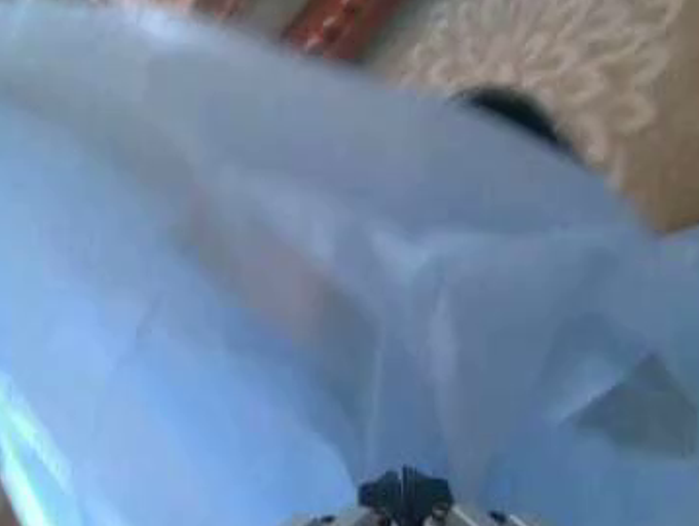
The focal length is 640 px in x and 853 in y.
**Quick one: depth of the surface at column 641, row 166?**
60.1 centimeters

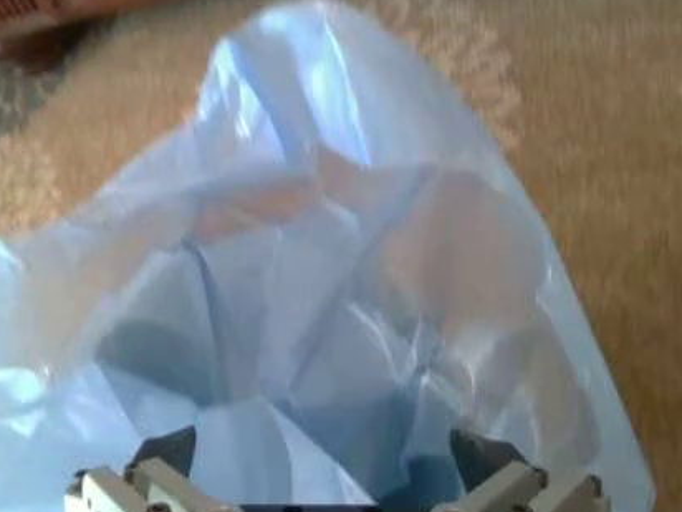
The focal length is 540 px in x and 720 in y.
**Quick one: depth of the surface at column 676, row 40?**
61.6 centimeters

